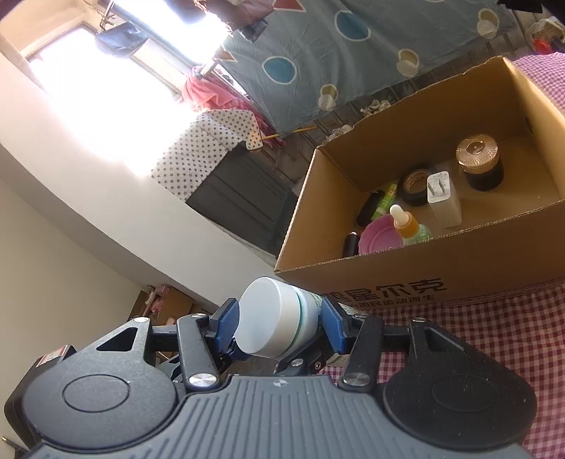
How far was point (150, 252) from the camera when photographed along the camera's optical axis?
2.794 ft

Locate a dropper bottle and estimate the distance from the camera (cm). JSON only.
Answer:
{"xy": [408, 226], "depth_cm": 21.1}

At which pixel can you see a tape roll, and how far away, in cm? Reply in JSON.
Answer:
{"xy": [415, 185], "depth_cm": 33.2}

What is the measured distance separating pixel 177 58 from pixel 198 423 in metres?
2.338

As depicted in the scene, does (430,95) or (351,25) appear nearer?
(430,95)

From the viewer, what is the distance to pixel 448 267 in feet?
0.564

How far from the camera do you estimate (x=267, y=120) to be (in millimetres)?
1771

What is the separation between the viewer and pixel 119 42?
1026mm

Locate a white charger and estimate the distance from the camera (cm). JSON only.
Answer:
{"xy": [443, 198], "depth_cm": 23.4}

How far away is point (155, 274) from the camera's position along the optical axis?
0.934 metres

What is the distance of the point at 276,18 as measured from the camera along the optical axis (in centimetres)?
109.7

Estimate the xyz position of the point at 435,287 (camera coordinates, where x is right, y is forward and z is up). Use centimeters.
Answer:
(13.4, 20.2, -3.9)

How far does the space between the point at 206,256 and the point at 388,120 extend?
0.851 metres

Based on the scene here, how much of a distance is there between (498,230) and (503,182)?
0.167m

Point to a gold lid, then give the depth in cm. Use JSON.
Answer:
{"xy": [479, 162], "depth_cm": 22.1}

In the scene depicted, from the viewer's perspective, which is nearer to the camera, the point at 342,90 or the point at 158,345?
the point at 158,345

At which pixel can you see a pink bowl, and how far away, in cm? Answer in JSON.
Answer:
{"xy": [380, 238], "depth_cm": 33.8}

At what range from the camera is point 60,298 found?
98.9 cm

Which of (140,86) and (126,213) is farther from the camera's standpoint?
(140,86)

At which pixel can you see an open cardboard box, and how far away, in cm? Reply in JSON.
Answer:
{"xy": [388, 279], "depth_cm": 21.2}

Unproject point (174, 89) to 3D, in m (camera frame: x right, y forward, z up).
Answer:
(-0.840, 1.731, 1.210)

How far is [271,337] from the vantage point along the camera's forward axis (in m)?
0.128

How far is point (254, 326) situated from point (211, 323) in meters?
0.045
